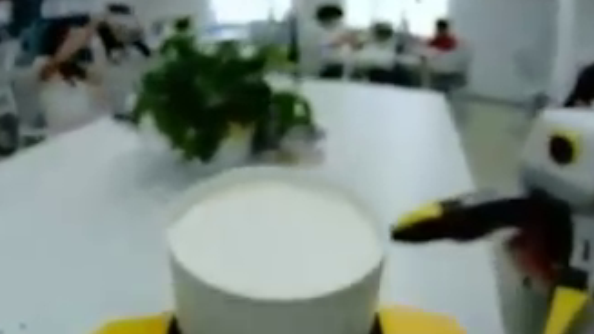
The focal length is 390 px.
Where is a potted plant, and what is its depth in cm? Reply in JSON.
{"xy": [217, 93], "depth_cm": 71.5}
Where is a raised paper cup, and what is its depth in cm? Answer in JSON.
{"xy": [275, 311], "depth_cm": 6.8}
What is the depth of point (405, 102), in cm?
159.7
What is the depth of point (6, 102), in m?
2.40
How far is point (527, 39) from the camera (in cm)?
427.1
